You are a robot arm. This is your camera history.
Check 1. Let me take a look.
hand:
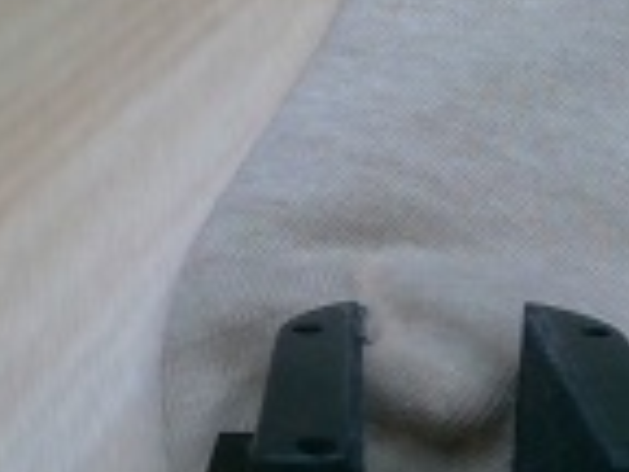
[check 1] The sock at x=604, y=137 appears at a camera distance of 12 cm.
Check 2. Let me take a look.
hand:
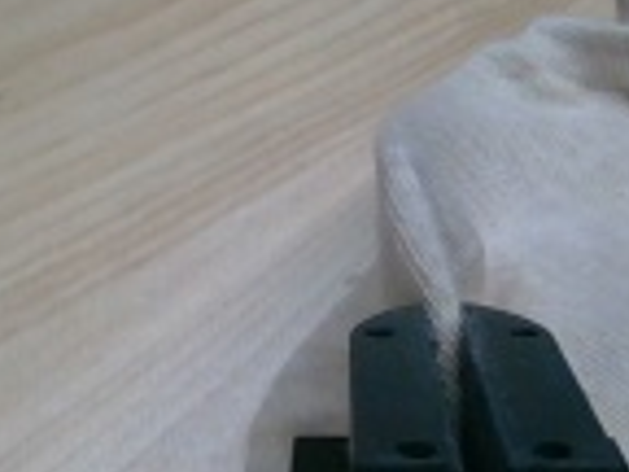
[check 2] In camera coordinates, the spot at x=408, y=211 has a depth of 12 cm.
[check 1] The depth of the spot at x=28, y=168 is 13 cm.
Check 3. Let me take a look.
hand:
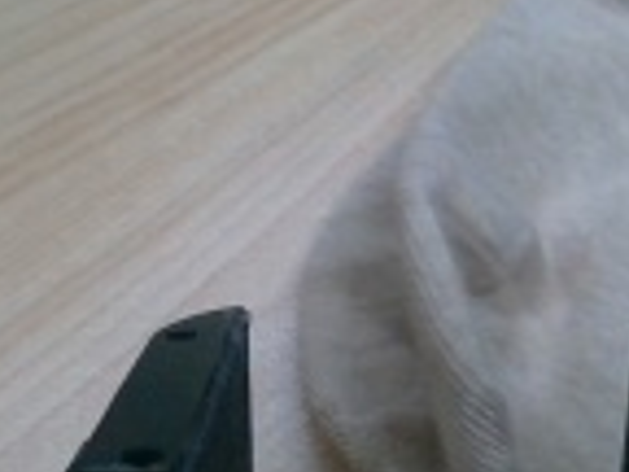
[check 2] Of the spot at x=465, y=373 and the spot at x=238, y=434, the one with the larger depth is the spot at x=238, y=434.
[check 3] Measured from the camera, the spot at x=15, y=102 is 18 cm away.
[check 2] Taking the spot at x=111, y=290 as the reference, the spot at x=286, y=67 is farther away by 5 cm.
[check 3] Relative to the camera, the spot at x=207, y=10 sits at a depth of 19 cm.
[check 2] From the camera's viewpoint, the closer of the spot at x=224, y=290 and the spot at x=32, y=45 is the spot at x=224, y=290.
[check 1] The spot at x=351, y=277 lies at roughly 11 cm from the camera.
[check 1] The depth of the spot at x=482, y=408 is 10 cm.
